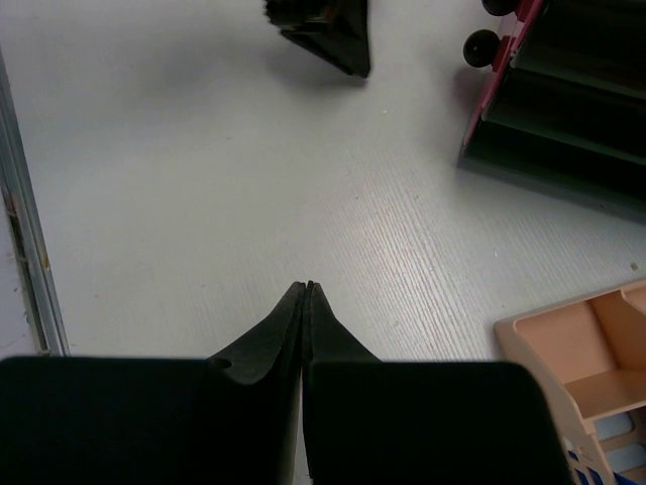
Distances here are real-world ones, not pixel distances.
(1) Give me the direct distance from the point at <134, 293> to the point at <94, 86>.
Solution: Straight line: 23.1 centimetres.
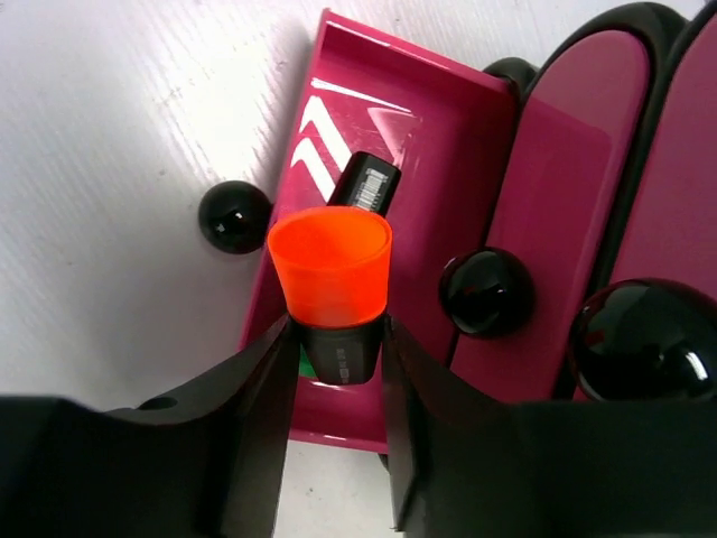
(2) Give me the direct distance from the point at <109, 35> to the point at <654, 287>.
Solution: Straight line: 20.9 centimetres.
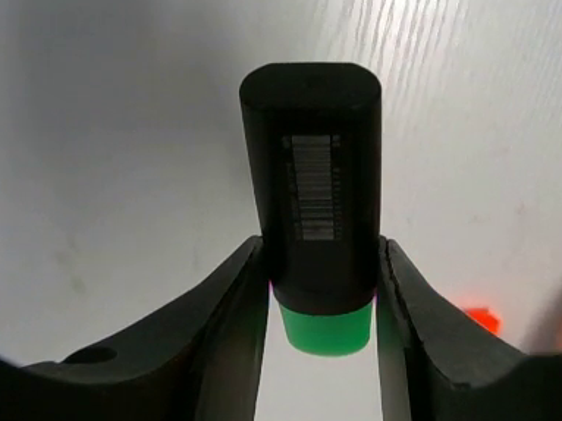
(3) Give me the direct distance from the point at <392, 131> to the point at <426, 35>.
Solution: Straight line: 4.1 centimetres.
